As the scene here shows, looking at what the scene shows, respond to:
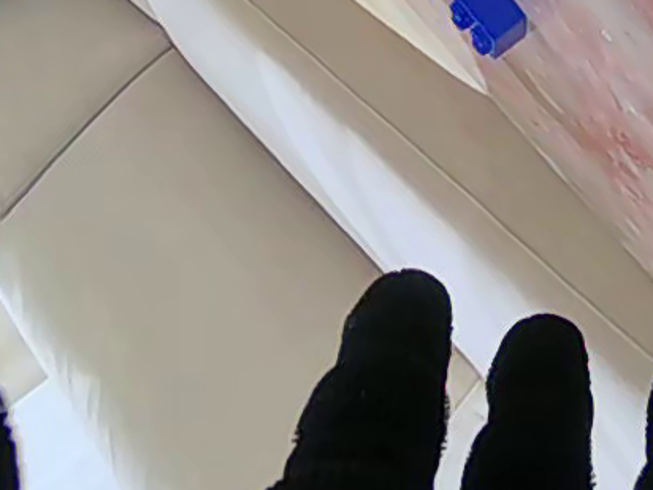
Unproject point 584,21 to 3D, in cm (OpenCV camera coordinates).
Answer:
(9.2, -7.9, 29.3)

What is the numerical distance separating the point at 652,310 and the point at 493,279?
0.347ft

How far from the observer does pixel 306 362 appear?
606mm

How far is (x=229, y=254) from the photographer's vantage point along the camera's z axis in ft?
2.14

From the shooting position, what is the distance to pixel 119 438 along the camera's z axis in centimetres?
62.1

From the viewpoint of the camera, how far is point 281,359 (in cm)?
61.3

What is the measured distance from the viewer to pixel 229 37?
0.72 meters

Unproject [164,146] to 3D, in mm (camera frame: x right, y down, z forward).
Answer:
(-123, -79, 704)

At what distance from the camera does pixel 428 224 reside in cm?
61.0

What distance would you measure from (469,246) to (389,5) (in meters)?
0.19

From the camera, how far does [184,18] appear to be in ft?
2.45

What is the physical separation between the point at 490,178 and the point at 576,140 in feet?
0.55

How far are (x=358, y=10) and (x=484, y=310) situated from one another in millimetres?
273

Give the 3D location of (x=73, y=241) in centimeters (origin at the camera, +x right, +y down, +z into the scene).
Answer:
(-18.4, -0.6, 69.2)

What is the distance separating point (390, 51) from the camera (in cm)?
67.2

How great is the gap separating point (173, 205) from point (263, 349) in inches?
5.46

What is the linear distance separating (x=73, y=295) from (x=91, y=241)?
0.137ft

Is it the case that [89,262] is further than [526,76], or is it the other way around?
[89,262]

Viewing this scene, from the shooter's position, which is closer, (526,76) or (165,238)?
(526,76)

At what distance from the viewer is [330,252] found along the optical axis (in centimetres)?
63.0
